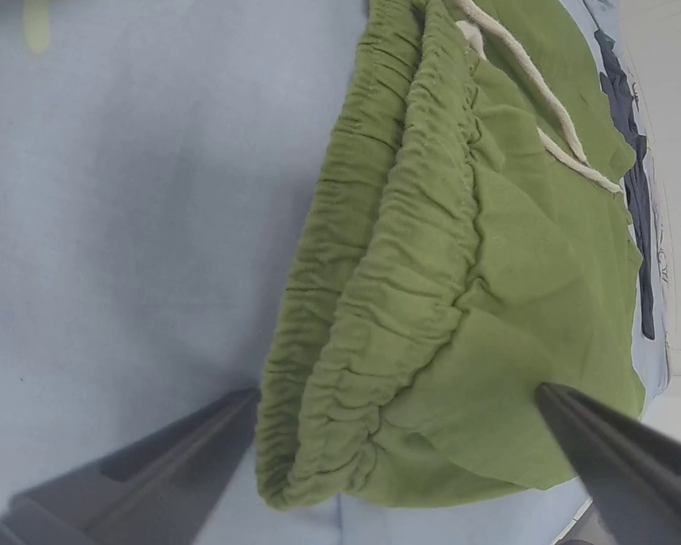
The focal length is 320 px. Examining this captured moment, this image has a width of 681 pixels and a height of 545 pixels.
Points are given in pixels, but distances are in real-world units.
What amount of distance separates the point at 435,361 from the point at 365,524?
0.246ft

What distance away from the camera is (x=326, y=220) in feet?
0.278

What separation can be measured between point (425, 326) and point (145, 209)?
0.077m

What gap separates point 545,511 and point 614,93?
72.7cm

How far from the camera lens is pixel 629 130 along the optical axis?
0.452 metres

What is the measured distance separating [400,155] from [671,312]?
3.540 ft

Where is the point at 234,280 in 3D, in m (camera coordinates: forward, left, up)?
(0.089, 0.030, -0.003)

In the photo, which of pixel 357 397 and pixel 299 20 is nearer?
pixel 357 397

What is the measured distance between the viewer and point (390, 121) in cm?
8.8

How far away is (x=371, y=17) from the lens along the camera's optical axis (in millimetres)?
91

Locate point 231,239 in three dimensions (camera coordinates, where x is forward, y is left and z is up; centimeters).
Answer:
(8.9, 3.1, 0.9)

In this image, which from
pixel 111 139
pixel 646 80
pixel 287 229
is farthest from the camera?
pixel 646 80

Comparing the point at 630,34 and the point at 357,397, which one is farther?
the point at 630,34

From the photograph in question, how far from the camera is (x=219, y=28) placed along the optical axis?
85 millimetres

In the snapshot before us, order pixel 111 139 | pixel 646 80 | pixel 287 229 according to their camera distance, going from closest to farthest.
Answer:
1. pixel 111 139
2. pixel 287 229
3. pixel 646 80

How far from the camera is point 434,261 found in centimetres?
7.7

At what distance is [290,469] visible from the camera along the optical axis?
7.8cm

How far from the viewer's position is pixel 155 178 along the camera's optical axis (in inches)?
3.07

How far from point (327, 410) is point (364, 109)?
8.2 cm

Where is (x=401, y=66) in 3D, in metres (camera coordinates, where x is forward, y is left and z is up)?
(0.090, -0.018, 0.066)

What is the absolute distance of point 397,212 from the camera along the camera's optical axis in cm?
7.6

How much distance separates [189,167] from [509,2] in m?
0.192
